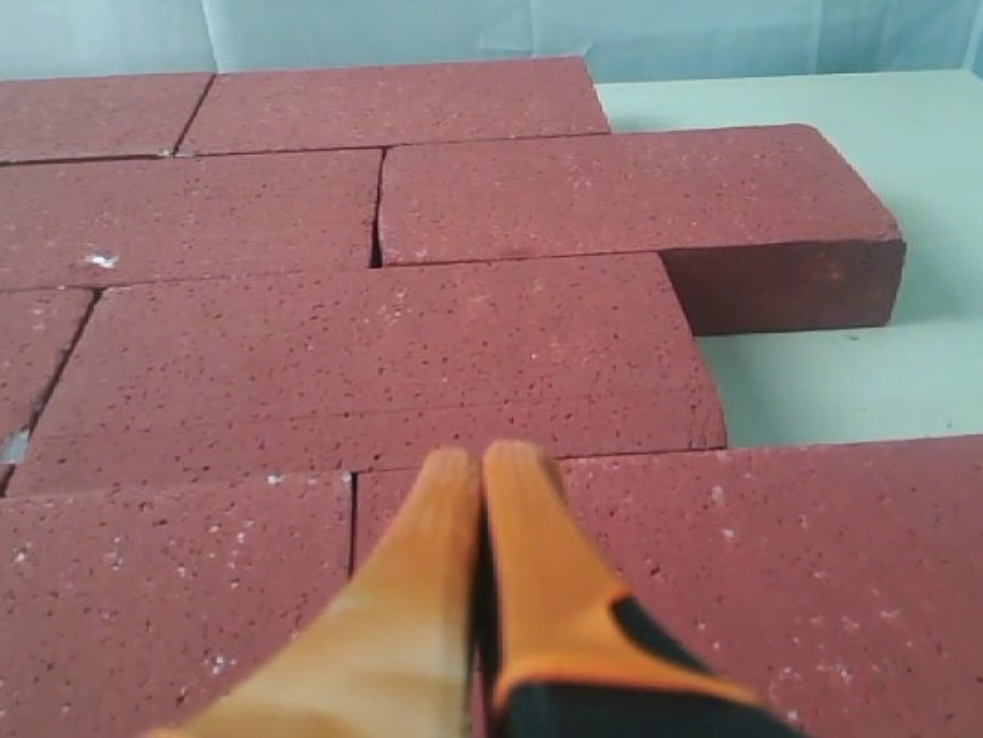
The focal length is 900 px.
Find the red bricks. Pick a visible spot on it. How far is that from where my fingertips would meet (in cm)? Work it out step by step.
Where the fingertips would meet: at (486, 514), depth ≈ 12.0 cm
Red bricks: at (365, 357), depth ≈ 33.9 cm
Forward = object depth − fingertip depth = 33.9 − 12.0 = 21.9 cm
Right of the fingertips ≈ -4.6 cm
Down from the fingertips ≈ 0.0 cm
Straight-line distance = √(forward² + right² + down²) = √(21.9² + (-4.6)² + 0.0²) = 22.4 cm
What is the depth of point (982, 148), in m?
0.570
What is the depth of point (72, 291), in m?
0.384
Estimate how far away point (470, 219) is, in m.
0.419
